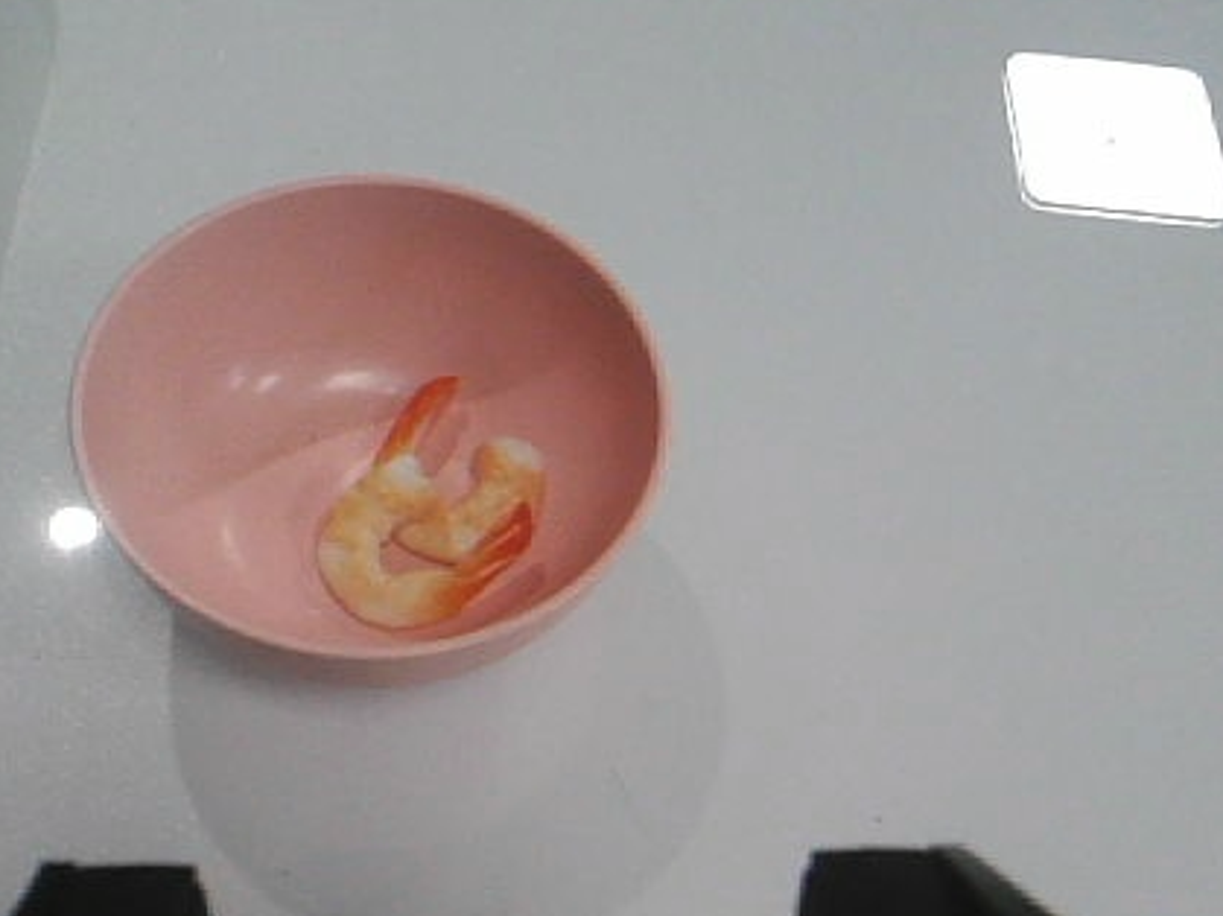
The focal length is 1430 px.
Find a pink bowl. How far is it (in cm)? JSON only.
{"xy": [246, 369], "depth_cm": 36.5}
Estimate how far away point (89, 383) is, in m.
0.32
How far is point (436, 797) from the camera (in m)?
0.34
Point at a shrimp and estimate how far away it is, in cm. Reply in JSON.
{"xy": [389, 494], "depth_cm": 35.8}
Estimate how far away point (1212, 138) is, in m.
0.47
